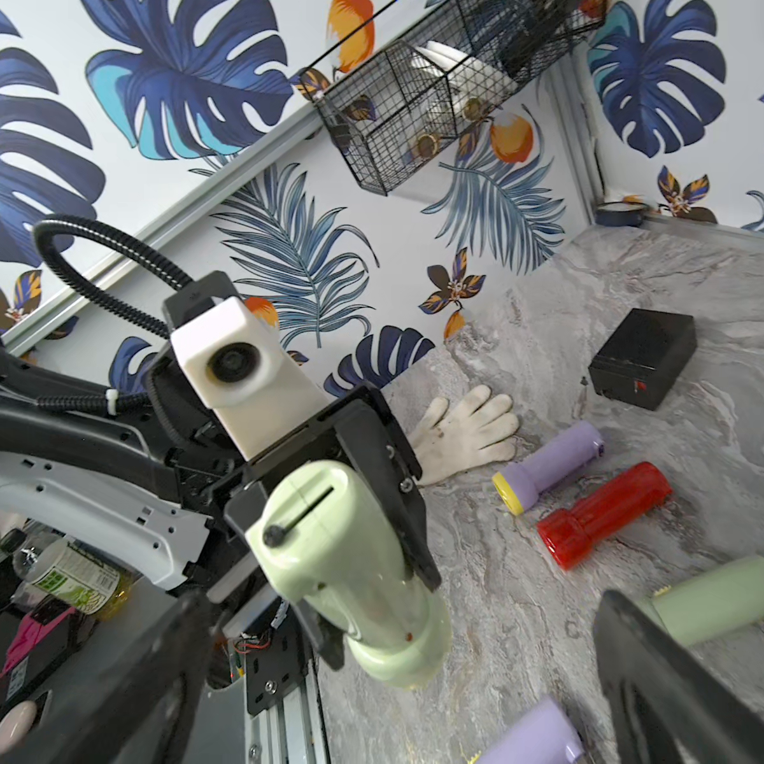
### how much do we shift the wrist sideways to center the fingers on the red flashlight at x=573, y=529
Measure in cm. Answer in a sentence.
With respect to the gripper tips, the lateral displacement of the red flashlight at x=573, y=529 is 15.3 centimetres to the right.

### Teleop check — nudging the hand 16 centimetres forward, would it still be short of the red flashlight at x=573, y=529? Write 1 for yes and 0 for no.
1

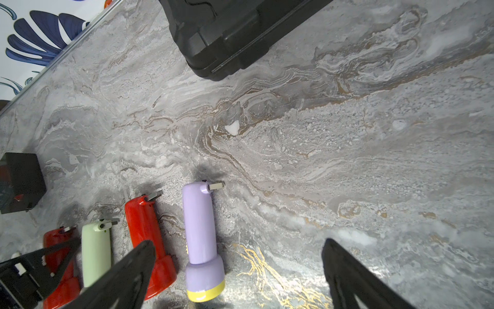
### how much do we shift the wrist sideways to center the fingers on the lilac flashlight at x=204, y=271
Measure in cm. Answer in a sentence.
With respect to the gripper tips, the lateral displacement of the lilac flashlight at x=204, y=271 is 4.1 centimetres to the left.

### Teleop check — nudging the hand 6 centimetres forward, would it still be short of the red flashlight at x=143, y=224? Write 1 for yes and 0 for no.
1

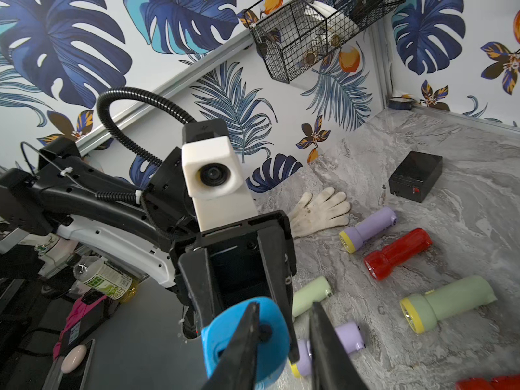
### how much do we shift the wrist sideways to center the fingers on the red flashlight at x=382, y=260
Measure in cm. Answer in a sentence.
With respect to the gripper tips, the lateral displacement of the red flashlight at x=382, y=260 is 17.0 centimetres to the right.

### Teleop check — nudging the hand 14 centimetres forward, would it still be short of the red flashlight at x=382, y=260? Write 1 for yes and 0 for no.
1

